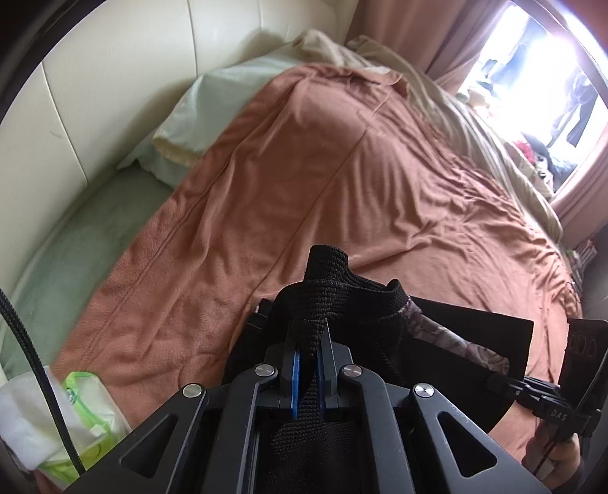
is there a pale green pillow here
Return a boolean.
=> true
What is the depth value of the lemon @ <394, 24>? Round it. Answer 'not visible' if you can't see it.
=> not visible
